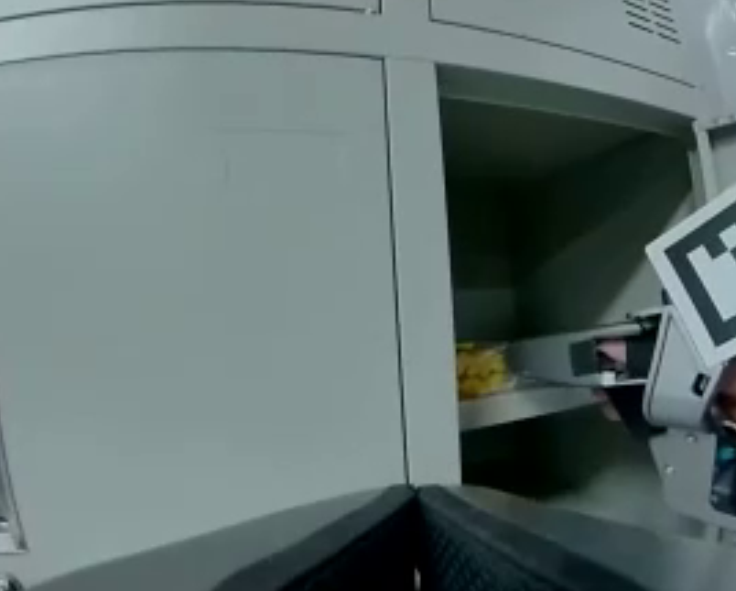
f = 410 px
Input: What's nearer the camera in this picture, the small bag located at (481, 377) or pixel (78, 333)?
Output: Pixel (78, 333).
Input: Can you tell how far pixel (102, 235) is from the camera? In mm, please.
Output: 175 millimetres.
Input: Find out if pixel (322, 210) is farther than 500 millimetres from the camera
(yes/no)
Output: No.
Input: need distance pixel (102, 235) to the small bag located at (481, 377)
In mm, please.
Output: 243 millimetres.
Input: Say the depth of pixel (402, 430). In mm, please.
Output: 204 millimetres.
Input: depth from camera for pixel (67, 226)
In mm, please.
Output: 171 millimetres.
Input: What depth does the camera see pixel (155, 474) at? In mm, please.
Output: 177 millimetres.
